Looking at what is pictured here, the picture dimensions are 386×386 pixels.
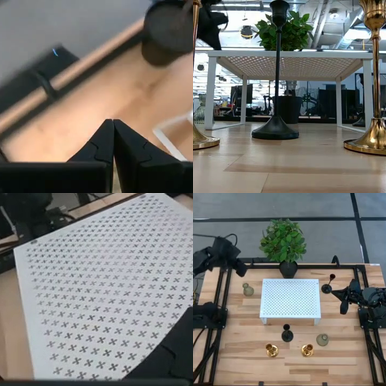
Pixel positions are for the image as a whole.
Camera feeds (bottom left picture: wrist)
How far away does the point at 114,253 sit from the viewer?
357 millimetres

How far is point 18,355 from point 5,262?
0.287 meters

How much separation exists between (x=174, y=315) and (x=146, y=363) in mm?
193

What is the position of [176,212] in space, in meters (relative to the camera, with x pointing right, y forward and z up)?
(0.104, 0.377, 0.101)

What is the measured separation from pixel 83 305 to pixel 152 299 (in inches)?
2.73

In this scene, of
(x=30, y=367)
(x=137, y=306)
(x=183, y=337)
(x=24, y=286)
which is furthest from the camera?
(x=30, y=367)

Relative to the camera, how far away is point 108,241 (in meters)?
0.382

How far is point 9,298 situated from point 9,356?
163 mm

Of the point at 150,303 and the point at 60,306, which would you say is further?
the point at 60,306

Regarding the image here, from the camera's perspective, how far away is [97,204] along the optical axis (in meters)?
0.870

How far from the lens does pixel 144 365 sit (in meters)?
0.065

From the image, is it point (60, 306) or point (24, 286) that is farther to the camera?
point (24, 286)

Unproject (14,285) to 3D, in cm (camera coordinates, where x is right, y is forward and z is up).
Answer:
(-16.5, 69.1, 1.0)

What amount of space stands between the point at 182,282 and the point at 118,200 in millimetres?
619

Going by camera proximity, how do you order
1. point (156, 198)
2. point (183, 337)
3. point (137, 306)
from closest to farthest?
point (183, 337), point (137, 306), point (156, 198)

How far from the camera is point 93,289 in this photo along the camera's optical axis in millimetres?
319

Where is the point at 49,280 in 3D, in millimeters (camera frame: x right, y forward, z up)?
(-50, 360, 10)

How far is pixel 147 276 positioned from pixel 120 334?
0.243 ft

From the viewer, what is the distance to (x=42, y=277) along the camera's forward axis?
36.9 cm

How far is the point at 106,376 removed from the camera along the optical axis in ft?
0.762

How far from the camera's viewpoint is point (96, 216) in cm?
44.5

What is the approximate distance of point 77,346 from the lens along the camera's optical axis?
0.266 meters

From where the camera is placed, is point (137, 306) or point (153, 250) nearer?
point (137, 306)
